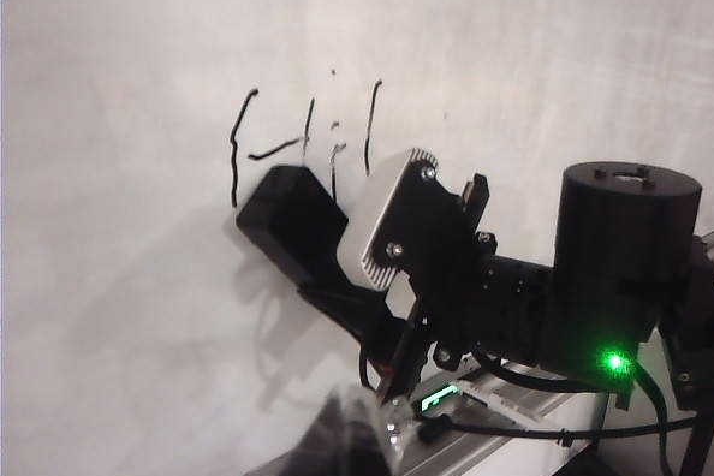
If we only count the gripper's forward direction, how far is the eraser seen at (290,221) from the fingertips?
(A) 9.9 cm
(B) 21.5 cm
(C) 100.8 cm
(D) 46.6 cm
B
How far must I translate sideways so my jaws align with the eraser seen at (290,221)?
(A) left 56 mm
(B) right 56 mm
A
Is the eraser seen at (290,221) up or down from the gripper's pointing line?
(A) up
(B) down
B
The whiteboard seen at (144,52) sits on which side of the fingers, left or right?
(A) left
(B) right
A
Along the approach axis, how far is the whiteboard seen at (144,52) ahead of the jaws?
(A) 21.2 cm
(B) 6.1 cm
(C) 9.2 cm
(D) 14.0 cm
A
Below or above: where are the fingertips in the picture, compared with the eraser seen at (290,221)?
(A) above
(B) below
B
